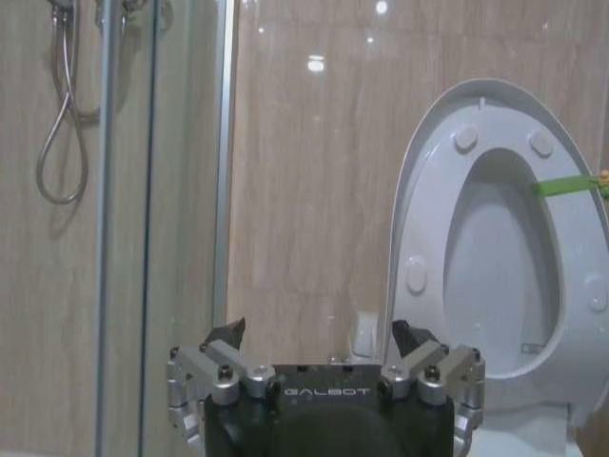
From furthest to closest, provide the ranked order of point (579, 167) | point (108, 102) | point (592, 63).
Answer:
point (592, 63), point (579, 167), point (108, 102)

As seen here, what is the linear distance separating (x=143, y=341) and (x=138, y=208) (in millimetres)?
178

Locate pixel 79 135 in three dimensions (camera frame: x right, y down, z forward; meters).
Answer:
(-0.682, -0.215, 0.927)

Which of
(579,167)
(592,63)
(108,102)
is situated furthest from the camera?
(592,63)

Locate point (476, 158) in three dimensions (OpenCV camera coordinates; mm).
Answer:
(342, -109, 617)

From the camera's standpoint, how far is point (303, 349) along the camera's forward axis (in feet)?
2.942

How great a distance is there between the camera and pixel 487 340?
608mm

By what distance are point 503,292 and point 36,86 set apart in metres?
1.323

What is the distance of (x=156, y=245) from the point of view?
21.79 inches

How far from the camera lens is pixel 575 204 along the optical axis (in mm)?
585

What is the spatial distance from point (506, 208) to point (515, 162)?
72mm

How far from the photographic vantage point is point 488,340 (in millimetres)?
608

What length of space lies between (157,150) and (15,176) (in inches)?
28.78

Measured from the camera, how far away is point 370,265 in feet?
2.991

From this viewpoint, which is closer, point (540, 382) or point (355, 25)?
point (540, 382)

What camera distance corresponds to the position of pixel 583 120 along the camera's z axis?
89.3cm

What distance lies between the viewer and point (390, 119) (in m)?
0.918

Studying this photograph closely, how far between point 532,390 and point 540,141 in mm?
368

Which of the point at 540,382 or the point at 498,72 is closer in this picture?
the point at 540,382

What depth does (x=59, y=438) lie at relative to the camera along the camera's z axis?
927 mm

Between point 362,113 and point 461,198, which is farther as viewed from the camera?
point 362,113

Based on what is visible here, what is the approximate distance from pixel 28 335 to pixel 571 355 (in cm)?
135.3

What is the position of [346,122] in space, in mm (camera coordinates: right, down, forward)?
(120, -243, 920)
